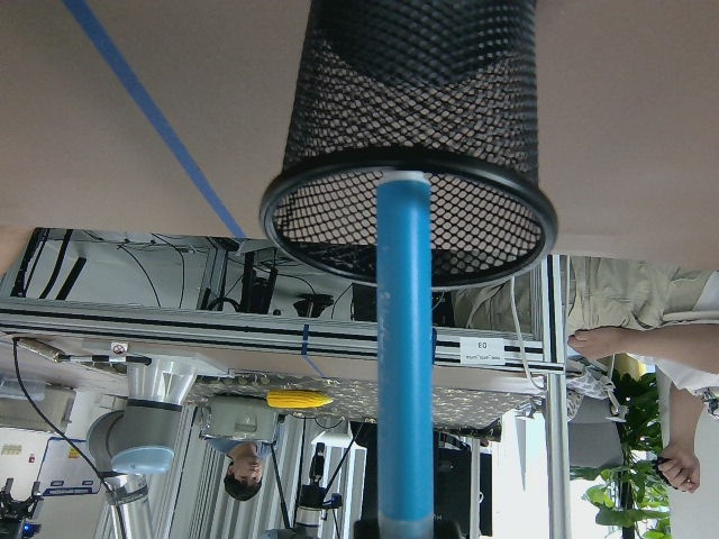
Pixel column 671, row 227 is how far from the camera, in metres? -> Around 0.340 metres.
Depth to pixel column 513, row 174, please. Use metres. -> 0.131 metres, roughly.
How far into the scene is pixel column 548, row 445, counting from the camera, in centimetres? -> The camera is 93.3 centimetres from pixel column 548, row 445.
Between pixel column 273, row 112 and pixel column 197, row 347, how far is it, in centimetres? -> Around 85.9 centimetres.
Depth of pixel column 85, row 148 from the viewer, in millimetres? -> Looks like 320 millimetres.
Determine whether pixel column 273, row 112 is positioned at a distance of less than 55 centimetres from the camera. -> yes
